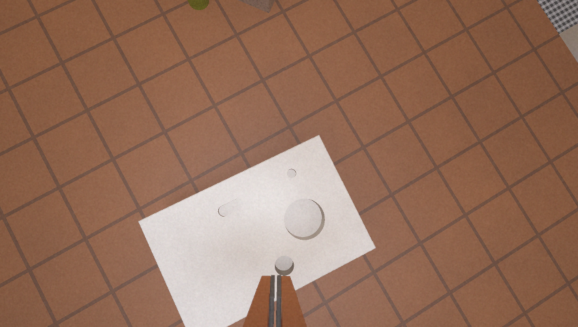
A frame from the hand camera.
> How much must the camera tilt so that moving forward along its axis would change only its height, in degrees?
roughly 7°
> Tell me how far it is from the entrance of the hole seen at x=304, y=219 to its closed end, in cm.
roughly 1.2 cm
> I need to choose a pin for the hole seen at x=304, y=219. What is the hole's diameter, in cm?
roughly 2.5 cm
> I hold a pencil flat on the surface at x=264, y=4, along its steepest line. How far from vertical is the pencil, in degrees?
roughly 0°
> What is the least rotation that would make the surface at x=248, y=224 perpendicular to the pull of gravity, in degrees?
roughly 0°
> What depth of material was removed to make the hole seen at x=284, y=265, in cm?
roughly 1.2 cm
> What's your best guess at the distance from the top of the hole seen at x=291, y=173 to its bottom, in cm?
roughly 0.4 cm
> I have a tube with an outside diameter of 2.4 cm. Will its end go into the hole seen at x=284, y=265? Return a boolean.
false
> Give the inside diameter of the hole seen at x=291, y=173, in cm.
roughly 0.6 cm
